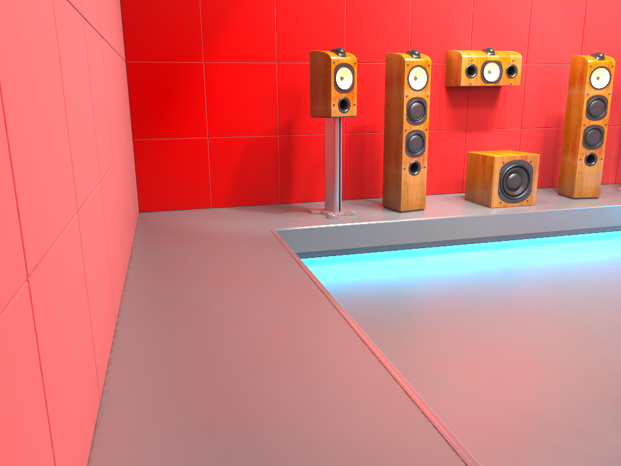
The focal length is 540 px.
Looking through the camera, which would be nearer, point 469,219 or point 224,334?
point 224,334

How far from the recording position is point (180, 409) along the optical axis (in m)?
1.35

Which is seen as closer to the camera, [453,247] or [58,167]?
[58,167]

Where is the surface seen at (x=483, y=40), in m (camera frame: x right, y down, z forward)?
(1.32, -1.46, 4.09)

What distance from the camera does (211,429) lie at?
4.16ft

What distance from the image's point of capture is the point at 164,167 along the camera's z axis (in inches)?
146

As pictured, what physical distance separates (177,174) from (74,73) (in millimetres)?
2393

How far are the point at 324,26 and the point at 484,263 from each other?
1952mm

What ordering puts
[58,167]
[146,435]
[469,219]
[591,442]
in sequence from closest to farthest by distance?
[58,167] < [146,435] < [591,442] < [469,219]

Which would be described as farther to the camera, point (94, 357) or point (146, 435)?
point (94, 357)

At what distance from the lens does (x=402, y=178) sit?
3.57 m

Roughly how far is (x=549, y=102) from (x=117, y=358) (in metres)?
3.99

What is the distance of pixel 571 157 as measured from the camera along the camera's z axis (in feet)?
13.2

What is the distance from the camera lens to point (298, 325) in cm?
184

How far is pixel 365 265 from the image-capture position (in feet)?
10.9

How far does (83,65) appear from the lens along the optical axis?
1.54 metres

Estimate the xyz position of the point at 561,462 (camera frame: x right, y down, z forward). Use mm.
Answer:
(710, 648, 1518)

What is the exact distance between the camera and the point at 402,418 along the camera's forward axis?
51.3 inches

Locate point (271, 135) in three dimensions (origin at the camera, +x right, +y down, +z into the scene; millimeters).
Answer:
(-280, -696, 3844)

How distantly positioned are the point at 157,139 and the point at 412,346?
2.31 meters

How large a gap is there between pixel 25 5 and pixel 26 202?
35cm

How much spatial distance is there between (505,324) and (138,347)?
1609mm

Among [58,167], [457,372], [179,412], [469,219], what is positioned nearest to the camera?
[58,167]
